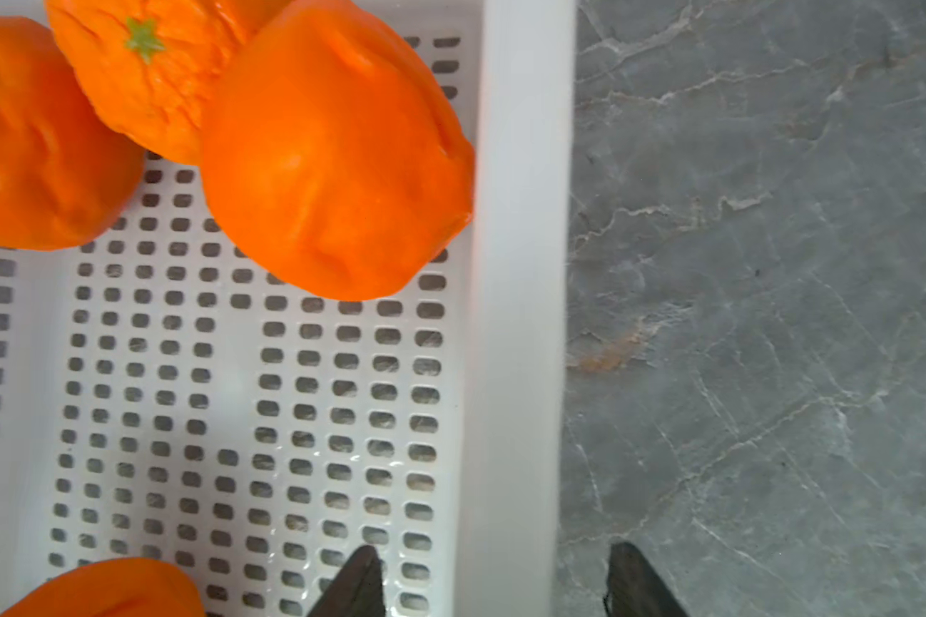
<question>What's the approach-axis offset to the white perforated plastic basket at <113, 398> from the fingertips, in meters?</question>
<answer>0.103</answer>
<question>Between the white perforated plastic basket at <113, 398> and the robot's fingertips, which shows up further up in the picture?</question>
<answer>the white perforated plastic basket at <113, 398></answer>
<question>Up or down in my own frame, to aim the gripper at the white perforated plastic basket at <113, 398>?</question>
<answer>down</answer>
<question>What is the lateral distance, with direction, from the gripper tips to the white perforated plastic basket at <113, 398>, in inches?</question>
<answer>left by 6.6</answer>
